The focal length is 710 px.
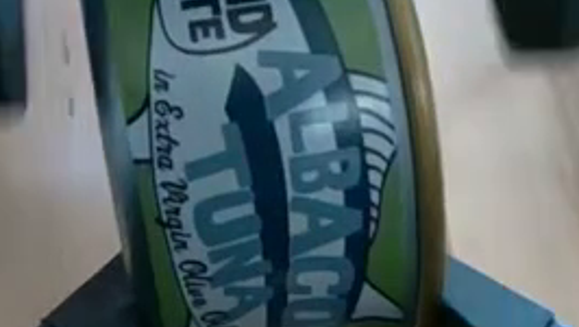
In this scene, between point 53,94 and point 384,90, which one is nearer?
point 384,90

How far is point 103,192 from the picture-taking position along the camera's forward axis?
6.82 inches

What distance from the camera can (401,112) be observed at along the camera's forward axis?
0.07 m

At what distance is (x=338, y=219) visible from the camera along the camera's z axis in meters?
0.07

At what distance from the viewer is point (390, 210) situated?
0.08 meters

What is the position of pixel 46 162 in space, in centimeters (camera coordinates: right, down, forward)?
(-6.0, 0.0, 17.0)

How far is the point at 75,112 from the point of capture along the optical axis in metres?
0.18

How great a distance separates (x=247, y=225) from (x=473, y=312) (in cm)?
2.7

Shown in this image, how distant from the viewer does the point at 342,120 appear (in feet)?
0.24

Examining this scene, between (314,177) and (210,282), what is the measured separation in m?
0.01

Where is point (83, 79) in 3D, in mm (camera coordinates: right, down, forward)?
(-55, -22, 183)

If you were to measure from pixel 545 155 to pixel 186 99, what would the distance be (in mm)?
206

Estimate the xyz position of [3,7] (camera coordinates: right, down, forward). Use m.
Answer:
(-0.026, -0.014, 0.062)

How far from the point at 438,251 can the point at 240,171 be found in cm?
2.4

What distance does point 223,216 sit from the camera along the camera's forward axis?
72 mm

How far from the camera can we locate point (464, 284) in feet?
0.29

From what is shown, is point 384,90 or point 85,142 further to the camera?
point 85,142

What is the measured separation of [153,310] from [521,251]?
177mm

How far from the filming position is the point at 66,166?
0.17 m
